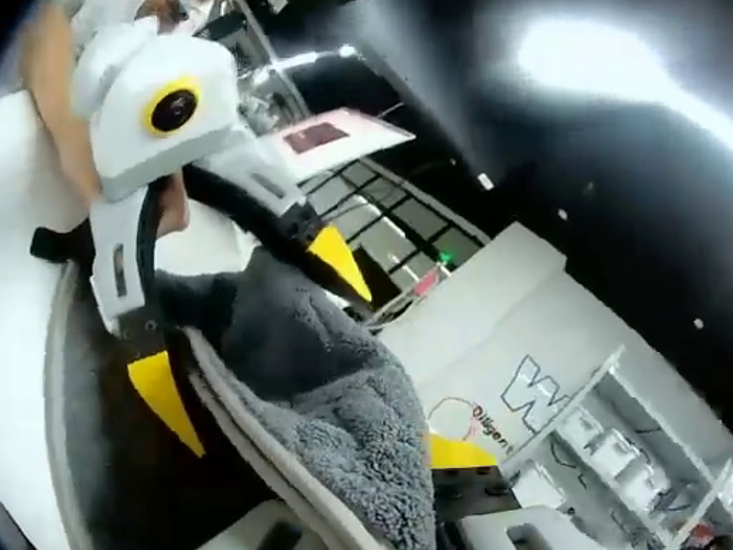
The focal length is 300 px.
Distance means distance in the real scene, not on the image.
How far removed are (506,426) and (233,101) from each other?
2666 millimetres

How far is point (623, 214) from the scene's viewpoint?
1.624m

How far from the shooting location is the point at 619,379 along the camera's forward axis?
4.535 ft

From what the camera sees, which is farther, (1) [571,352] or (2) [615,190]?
(1) [571,352]

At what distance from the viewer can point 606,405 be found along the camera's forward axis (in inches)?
66.54

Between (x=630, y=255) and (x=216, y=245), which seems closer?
(x=216, y=245)

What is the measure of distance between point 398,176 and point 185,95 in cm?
526.7

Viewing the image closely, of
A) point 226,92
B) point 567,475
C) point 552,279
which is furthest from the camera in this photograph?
point 552,279

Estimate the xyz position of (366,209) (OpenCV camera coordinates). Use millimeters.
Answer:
(-11, -1094, 4961)

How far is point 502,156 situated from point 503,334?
239.5 cm

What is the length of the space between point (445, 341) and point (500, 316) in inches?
21.50

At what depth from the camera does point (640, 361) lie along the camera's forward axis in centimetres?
177.4

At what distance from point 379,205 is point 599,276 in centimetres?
353.2

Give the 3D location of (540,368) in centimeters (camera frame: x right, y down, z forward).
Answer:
(151.6, 80.9, 221.4)

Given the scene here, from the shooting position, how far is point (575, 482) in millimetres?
1502

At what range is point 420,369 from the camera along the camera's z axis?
2466 millimetres

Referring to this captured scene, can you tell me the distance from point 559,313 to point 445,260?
5.559 feet

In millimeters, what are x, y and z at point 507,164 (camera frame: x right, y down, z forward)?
(262, -216, 497)

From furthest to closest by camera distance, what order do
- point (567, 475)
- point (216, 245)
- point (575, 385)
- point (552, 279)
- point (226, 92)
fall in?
1. point (552, 279)
2. point (575, 385)
3. point (567, 475)
4. point (216, 245)
5. point (226, 92)

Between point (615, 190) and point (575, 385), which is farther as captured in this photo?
point (575, 385)

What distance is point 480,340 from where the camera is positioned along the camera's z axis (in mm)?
2421

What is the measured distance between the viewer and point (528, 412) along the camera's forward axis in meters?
2.050

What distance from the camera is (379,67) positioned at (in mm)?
521
